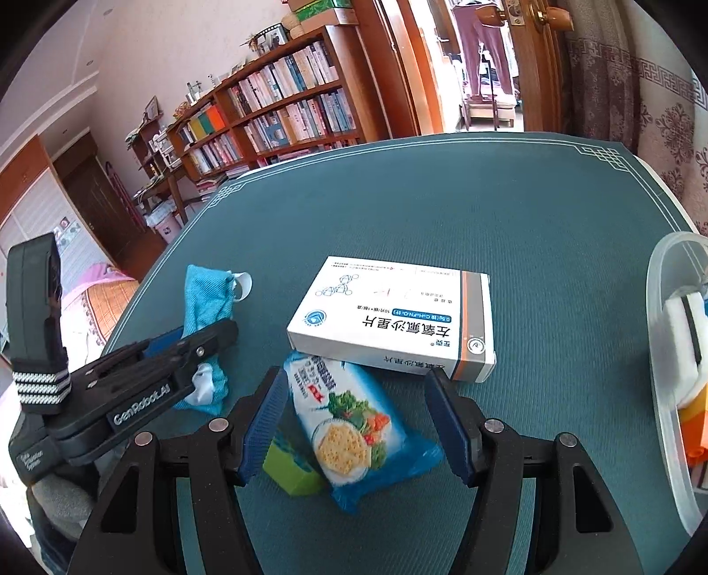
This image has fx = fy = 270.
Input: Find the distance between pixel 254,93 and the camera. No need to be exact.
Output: 106 cm
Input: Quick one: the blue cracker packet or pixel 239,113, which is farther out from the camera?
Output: pixel 239,113
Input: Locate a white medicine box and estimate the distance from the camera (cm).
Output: 394,314, 13 cm
